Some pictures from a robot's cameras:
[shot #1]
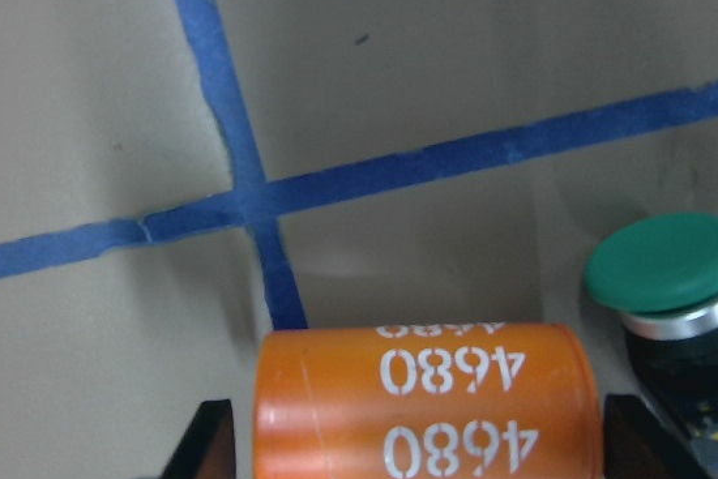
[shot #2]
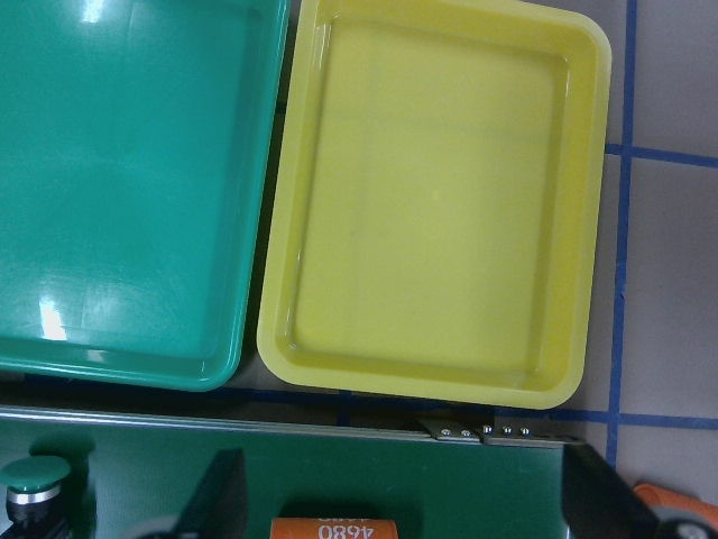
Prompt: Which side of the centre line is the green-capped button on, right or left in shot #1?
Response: right

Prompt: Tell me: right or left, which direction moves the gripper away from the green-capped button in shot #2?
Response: right

